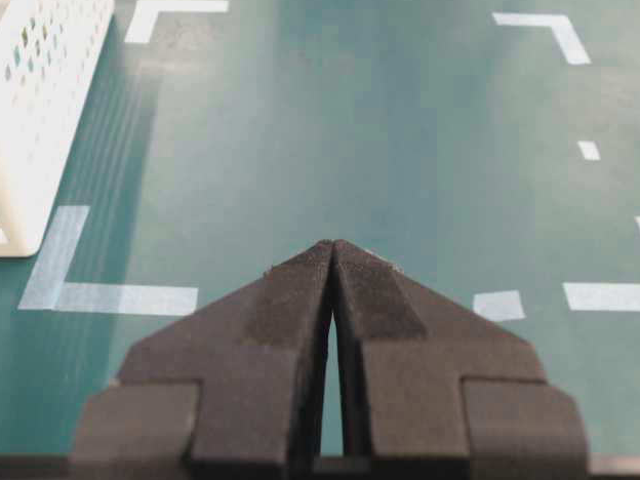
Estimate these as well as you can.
- Checking: how far is pixel (557, 334) from pixel (532, 54) in inches?
- 9.9 inches
- Checking: how far is pixel (500, 107) from pixel (613, 355) in inches?
- 7.6 inches
- Checking: how far is pixel (537, 125) from pixel (440, 242) in inches?
- 5.2 inches
- What's the range from the camera to pixel (235, 128) in inches?
- 16.1 inches
- What distance is pixel (537, 125) from the camera at in inches?
- 16.9 inches
